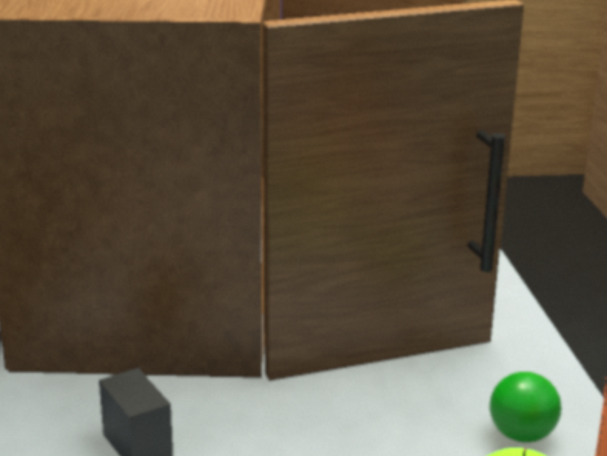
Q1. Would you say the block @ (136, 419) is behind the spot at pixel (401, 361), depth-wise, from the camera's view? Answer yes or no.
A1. no

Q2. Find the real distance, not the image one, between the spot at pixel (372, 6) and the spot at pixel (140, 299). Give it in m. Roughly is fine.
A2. approx. 0.46m

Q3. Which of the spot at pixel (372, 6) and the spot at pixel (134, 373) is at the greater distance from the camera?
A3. the spot at pixel (372, 6)

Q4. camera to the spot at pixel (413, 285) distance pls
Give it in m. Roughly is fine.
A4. approx. 1.02m

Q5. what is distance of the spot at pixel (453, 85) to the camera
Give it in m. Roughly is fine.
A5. approx. 0.95m

